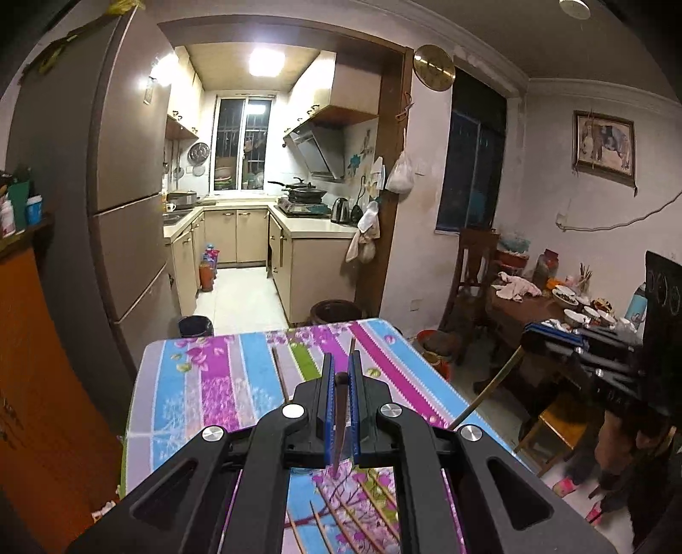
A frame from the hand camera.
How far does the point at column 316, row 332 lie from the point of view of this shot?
I'd say 79 cm.
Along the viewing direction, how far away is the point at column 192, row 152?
It's about 260 cm away.
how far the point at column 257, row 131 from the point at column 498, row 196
Somewhere around 304 cm.
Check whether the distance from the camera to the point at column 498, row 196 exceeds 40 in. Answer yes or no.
yes
